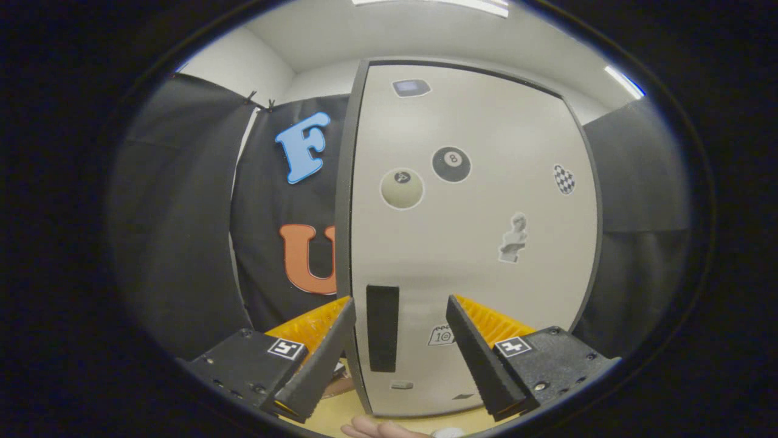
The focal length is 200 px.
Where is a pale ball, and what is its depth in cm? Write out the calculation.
Position in the image: (402, 188)
Opposite edges: (380, 189), (423, 189)
Span in pixels = 423 − 380 = 43 px
Real span ≈ 4.2 cm
Depth = focal length × real span ÷ span in pixels = 200 × 4.2 ÷ 43 = 19.5 cm
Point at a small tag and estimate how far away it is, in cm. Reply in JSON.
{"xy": [442, 336], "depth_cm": 19.2}
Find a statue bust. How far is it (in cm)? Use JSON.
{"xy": [514, 238], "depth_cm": 19.4}
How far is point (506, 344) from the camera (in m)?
0.063
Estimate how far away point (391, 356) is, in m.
0.190
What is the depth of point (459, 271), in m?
0.192
